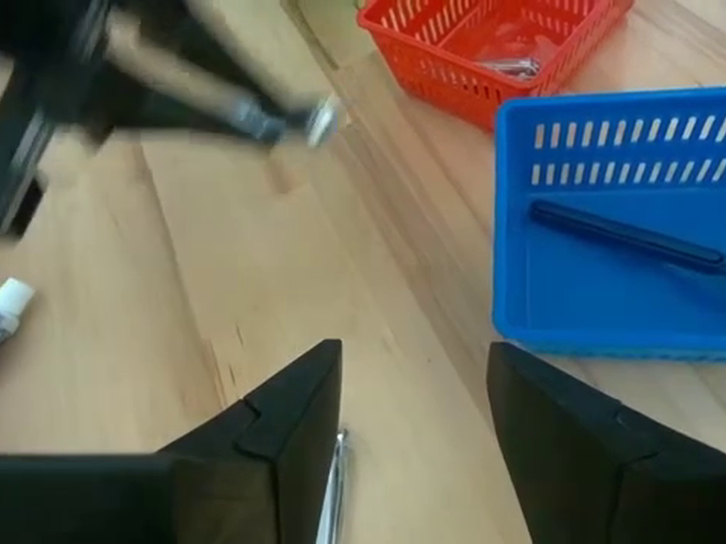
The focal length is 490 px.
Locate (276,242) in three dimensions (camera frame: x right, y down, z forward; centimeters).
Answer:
(-5.0, -1.7, 28.4)

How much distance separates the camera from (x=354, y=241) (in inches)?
10.74

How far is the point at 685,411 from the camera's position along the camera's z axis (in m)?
0.199

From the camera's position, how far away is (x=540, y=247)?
9.53 inches

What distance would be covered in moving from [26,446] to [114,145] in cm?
20.4

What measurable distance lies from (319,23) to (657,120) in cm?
25.0

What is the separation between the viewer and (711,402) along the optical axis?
0.650 feet

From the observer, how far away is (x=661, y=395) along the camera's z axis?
0.668 feet

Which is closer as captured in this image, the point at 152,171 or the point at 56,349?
the point at 56,349

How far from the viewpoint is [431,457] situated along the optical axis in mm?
215

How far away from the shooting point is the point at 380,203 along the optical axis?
0.280 metres

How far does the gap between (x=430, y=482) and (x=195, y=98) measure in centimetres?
18.8

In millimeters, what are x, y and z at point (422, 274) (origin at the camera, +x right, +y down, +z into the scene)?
(31, 1, 254)

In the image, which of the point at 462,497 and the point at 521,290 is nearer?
the point at 462,497

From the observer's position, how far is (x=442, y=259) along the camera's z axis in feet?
0.839

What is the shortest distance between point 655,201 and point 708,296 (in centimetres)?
5.3

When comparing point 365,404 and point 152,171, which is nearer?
point 365,404
